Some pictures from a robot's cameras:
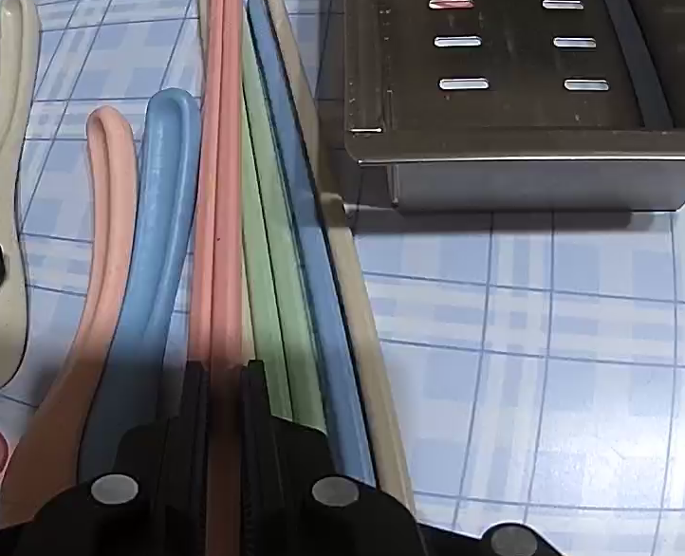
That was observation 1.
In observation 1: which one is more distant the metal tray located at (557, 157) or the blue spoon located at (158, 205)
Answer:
The blue spoon is further.
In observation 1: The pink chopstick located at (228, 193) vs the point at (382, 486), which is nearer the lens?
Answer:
The point at (382, 486) is closest.
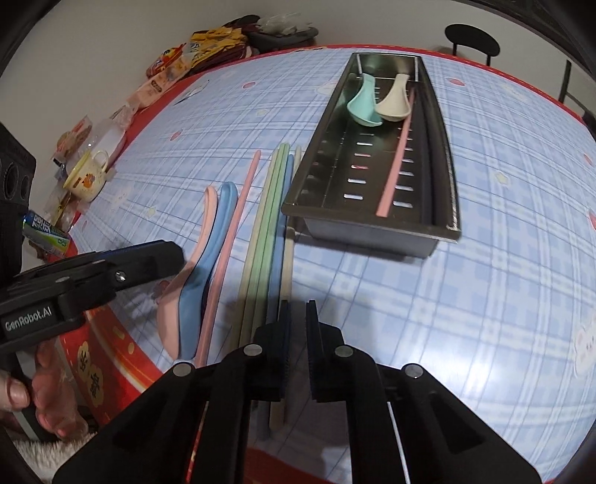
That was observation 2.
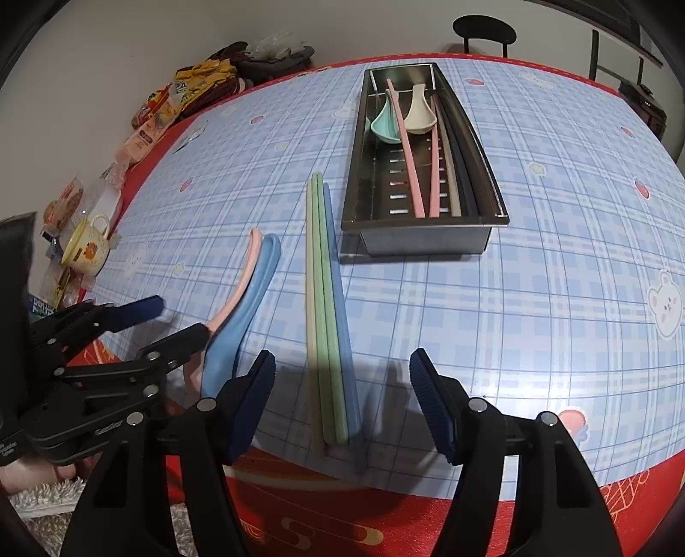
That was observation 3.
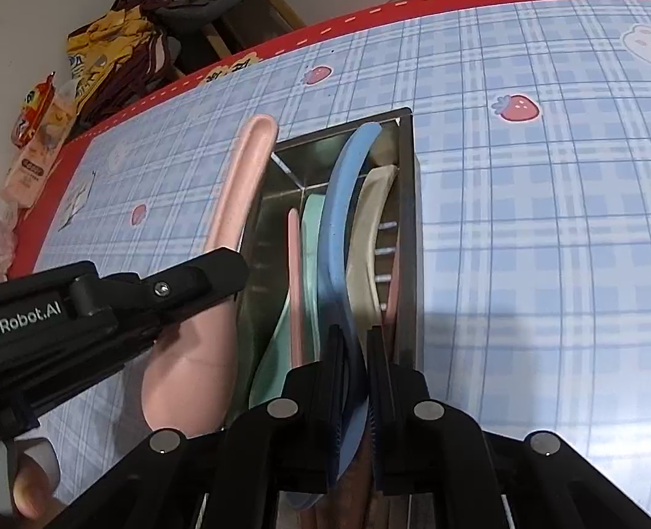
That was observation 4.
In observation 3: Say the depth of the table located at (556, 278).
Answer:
The depth is 0.133m.
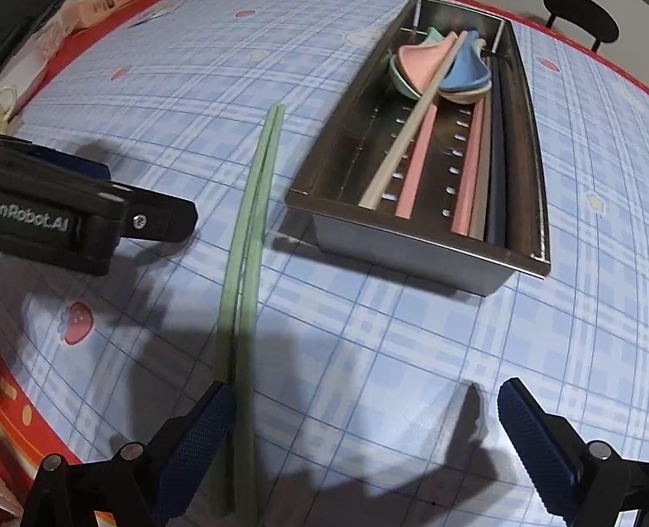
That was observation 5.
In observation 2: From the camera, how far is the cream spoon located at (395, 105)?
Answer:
It's roughly 0.186m from the lens.
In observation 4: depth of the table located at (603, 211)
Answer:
Maybe 0.152m.
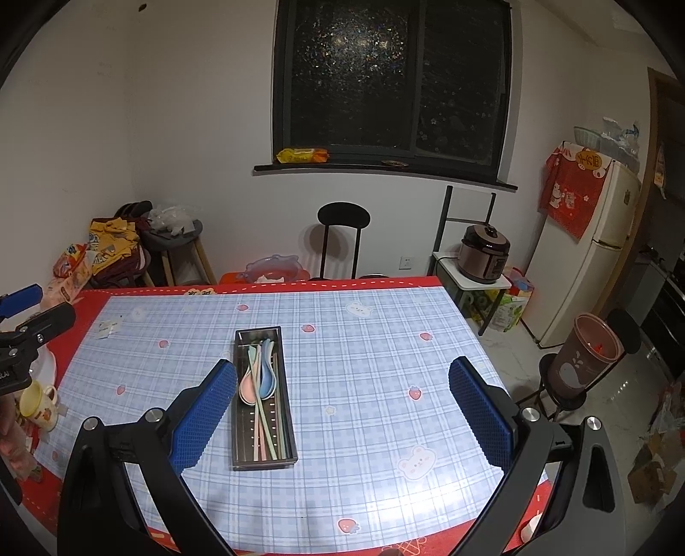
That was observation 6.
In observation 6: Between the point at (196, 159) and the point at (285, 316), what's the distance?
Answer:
Estimated: 1.036m.
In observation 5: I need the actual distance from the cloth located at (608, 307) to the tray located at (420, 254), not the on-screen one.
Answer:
The distance is about 0.116m.
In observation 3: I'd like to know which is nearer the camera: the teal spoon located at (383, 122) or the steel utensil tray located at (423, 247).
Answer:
The nearer one is the steel utensil tray.
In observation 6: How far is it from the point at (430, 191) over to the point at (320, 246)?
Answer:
Approximately 0.699m.
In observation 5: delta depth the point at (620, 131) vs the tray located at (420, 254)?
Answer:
It's 0.078m deeper.
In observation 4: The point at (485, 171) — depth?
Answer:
About 0.194m from the camera.
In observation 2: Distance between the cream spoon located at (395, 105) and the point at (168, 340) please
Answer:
It's about 0.288m.
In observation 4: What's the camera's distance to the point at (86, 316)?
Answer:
The point at (86, 316) sits about 0.081m away.
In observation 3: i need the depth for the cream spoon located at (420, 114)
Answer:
Roughly 0.228m.
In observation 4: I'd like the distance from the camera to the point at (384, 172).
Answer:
Depth: 0.196m.
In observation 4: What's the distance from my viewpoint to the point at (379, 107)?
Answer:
0.254m.
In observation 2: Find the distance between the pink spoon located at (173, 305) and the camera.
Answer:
Around 0.137m.
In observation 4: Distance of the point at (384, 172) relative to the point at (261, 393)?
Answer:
They're about 0.130m apart.
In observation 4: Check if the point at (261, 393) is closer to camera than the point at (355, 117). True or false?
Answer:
True
